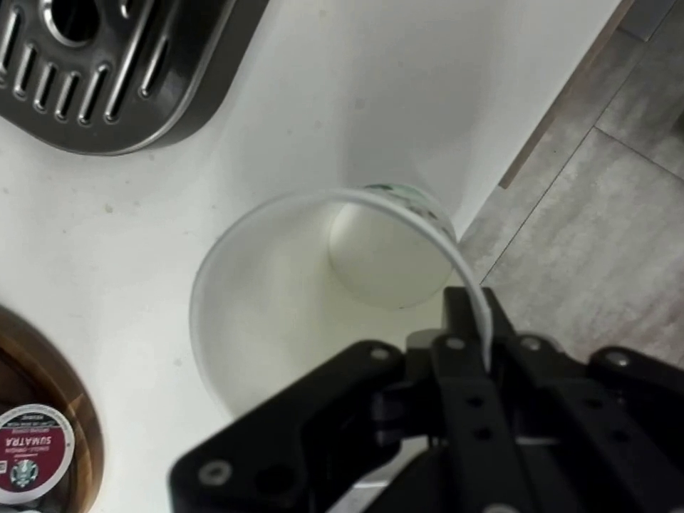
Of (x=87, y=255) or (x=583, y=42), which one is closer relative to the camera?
(x=583, y=42)

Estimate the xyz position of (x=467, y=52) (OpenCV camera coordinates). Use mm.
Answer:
(58, -93, 237)

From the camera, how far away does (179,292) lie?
0.307 m

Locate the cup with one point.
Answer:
[273,307]

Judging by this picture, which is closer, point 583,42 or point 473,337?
point 473,337

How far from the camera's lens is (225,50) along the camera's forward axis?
238 mm

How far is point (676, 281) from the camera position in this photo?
104.6 cm

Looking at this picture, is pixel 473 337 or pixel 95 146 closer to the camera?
pixel 473 337

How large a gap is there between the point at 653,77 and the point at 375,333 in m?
0.971

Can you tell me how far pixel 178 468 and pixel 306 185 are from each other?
20.0cm

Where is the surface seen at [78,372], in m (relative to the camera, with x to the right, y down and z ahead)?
(-0.168, 0.074, 0.340)

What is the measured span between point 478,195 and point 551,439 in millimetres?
176

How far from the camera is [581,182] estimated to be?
1033mm

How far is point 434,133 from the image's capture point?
25.0 cm

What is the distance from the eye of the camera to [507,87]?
0.238 metres

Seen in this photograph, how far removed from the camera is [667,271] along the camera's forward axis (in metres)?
1.044

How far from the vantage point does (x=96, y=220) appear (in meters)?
0.304

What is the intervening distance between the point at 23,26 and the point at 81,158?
0.075 m
